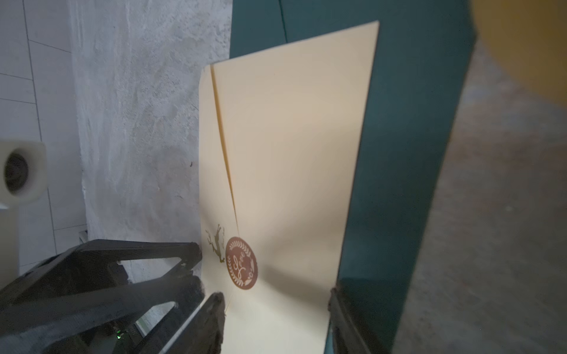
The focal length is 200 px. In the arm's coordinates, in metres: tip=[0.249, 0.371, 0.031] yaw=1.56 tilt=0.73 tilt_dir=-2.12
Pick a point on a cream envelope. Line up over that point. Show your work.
Cream envelope: at (282, 98)
Where the gripper would land: (297, 282)
Error right in the picture ~ -0.009 m
Error up in the picture ~ 0.092 m
Picture right, in the arm's axes = (cos(yaw), sin(yaw)) = (cos(1.56), sin(1.56)) = (0.011, 1.000)
Picture up, in the arm's axes = (-sin(yaw), cos(yaw)) = (-1.000, 0.011)
Move = error right * picture right + error up * picture up = -0.009 * (0.011, 1.000) + 0.092 * (-1.000, 0.011) = (-0.092, -0.008) m
Target = tip + move = (0.249, 0.371) + (-0.092, -0.008) = (0.157, 0.363) m
Length of the move = sqrt((-0.092)**2 + (-0.008)**2) = 0.092 m
Lined up already (within 0.02 m)? 0.092 >= 0.02, so no
